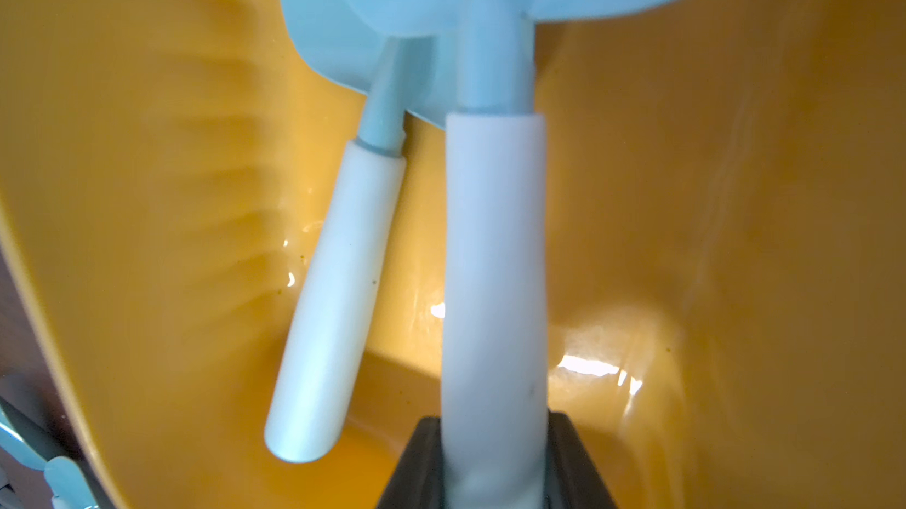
The left/right gap between the gripper fingers and the yellow box at (108,182) measures nine centimetres to the left.
The forward distance from the fingertips along the gripper's pointing direction to the yellow box at (108,182) is two centimetres.
Going by the hand-eye camera, the hand must shift toward the yellow box at (108,182) up.
